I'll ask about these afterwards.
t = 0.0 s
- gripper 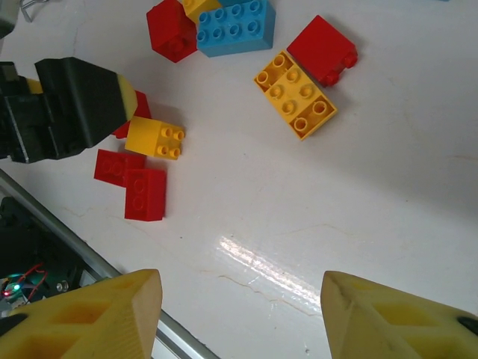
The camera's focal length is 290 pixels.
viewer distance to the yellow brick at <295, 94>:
20.7 cm.
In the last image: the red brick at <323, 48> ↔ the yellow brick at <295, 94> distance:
3.6 cm.
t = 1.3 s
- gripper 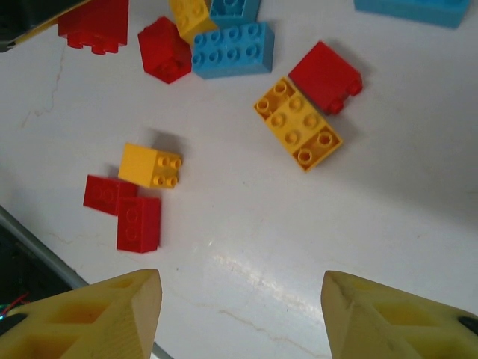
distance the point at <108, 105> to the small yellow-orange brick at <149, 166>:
12.2 cm.
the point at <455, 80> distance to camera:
17.4 cm.
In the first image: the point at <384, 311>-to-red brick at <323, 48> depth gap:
13.2 cm.
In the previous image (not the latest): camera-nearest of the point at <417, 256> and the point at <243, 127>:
The point at <417, 256>.
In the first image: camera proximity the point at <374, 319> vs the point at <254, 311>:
The point at <374, 319>.
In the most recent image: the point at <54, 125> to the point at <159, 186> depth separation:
11.0 cm.
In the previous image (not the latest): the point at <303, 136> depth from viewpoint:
20.3 cm.
